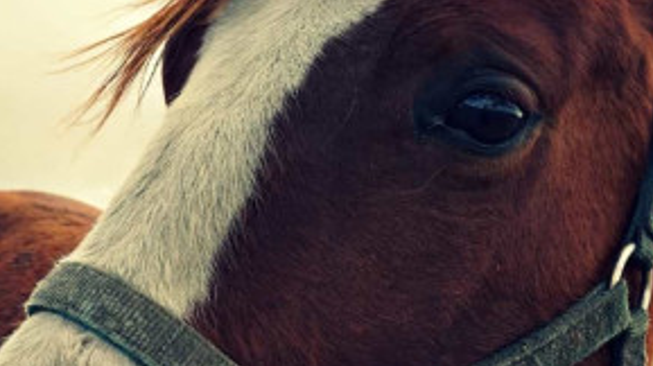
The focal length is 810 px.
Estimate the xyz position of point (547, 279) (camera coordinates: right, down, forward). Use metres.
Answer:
(0.38, 0.17, 1.38)

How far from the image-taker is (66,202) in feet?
13.2

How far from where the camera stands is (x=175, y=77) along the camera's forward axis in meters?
1.70

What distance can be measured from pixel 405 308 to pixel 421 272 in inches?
2.5

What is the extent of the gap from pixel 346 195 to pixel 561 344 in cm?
46

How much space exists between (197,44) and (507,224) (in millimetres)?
674

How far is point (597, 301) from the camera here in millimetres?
1418

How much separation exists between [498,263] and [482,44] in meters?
0.36

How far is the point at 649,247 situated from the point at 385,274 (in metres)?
0.54

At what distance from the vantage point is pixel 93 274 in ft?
3.92

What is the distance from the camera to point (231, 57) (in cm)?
137

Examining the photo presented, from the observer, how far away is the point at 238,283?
4.01ft

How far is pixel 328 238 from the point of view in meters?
1.26

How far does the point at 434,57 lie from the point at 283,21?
0.86ft

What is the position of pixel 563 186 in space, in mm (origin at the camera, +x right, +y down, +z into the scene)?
(407, 7, 1396)

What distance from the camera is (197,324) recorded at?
1.19m

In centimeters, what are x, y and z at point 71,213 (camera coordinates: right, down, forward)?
(-116, 14, 366)

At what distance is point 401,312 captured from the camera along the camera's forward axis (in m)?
1.27
